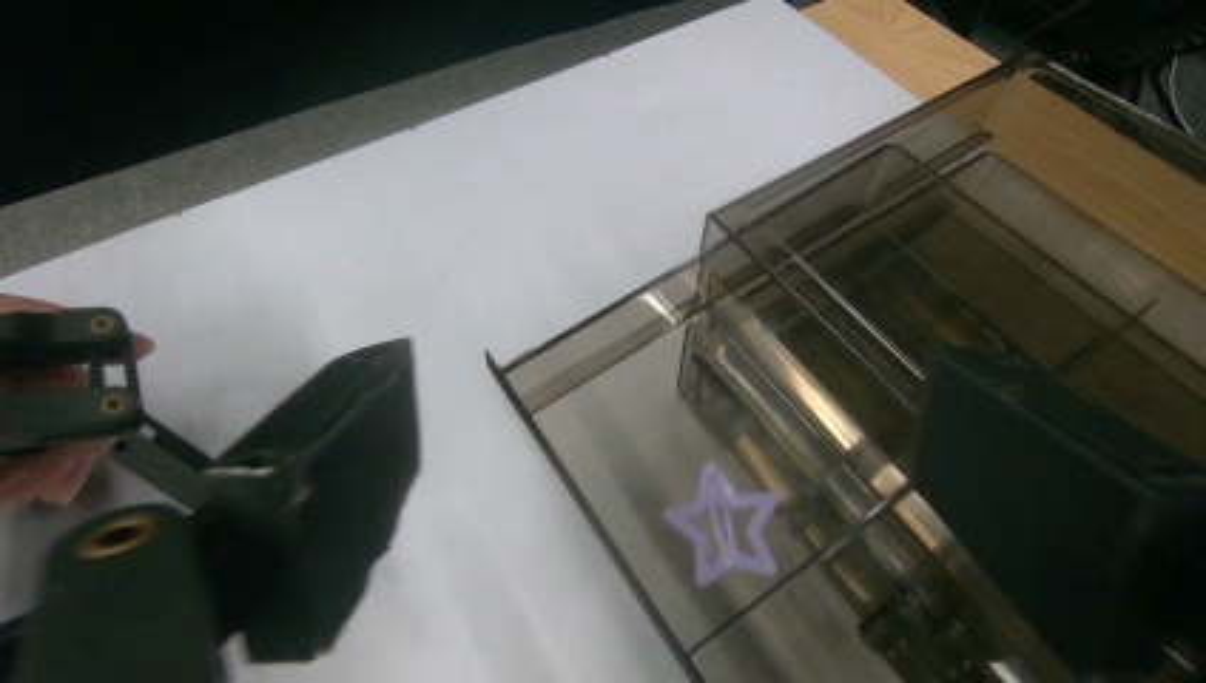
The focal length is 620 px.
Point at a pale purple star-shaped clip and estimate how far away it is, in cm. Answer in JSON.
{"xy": [723, 522], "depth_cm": 22.1}
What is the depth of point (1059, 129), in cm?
20.1
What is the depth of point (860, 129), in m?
0.328
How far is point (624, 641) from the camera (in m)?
0.202
